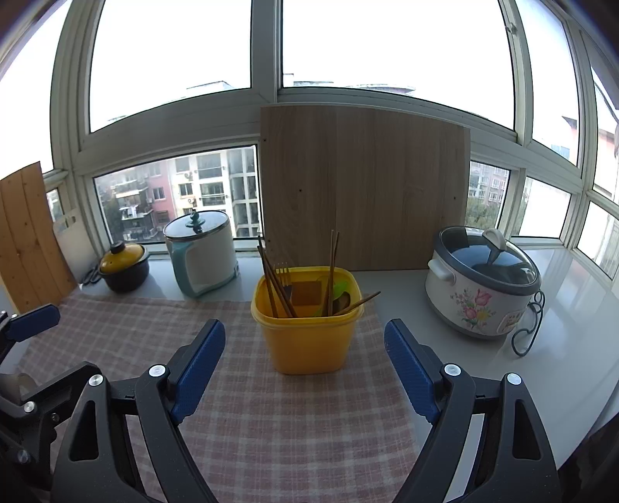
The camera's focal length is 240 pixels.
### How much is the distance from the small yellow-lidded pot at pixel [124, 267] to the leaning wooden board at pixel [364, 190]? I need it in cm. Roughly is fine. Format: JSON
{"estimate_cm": 63}

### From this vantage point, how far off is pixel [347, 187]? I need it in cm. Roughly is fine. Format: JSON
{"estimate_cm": 53}

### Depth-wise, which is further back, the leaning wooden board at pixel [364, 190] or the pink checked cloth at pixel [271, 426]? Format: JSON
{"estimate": "leaning wooden board"}

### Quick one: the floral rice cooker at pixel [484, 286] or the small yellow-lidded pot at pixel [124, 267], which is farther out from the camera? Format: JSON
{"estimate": "small yellow-lidded pot"}

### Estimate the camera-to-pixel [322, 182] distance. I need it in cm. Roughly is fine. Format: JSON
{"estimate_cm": 52}

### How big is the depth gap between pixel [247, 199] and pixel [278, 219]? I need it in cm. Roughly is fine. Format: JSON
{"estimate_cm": 11}

